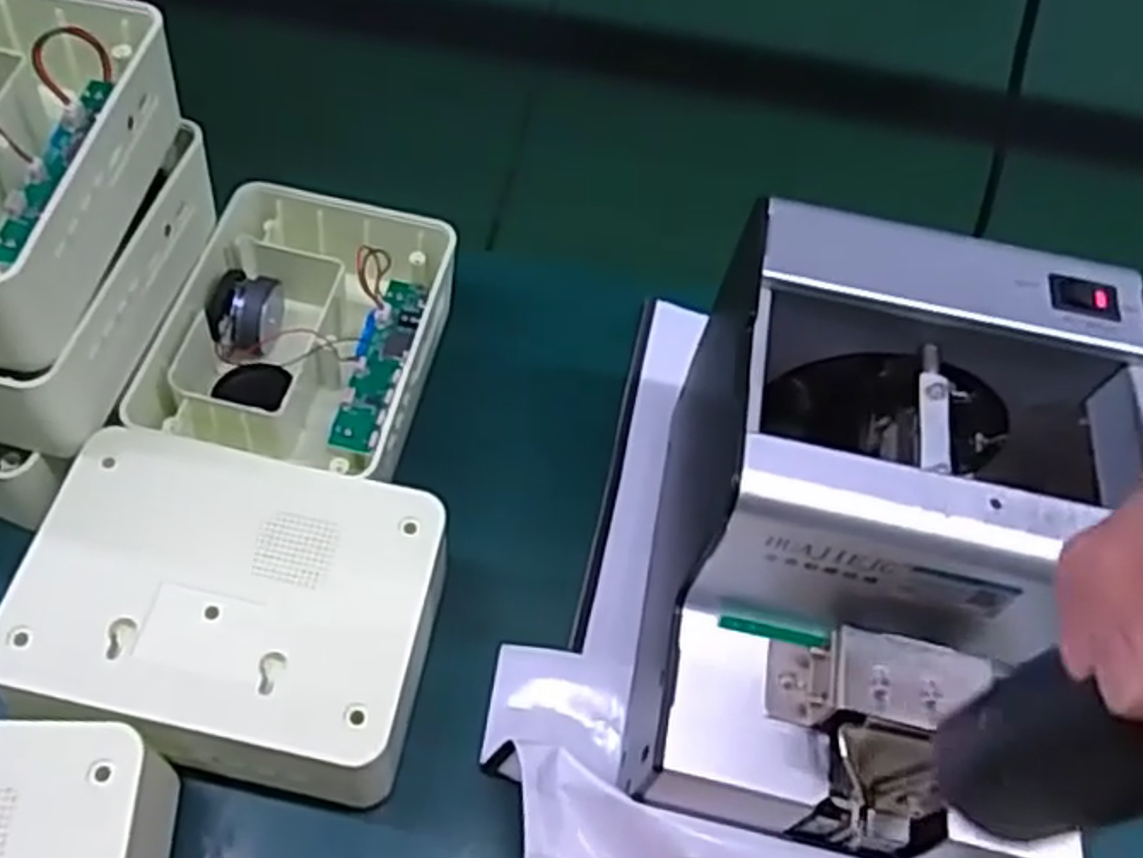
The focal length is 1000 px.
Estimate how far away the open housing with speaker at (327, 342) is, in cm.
44.3
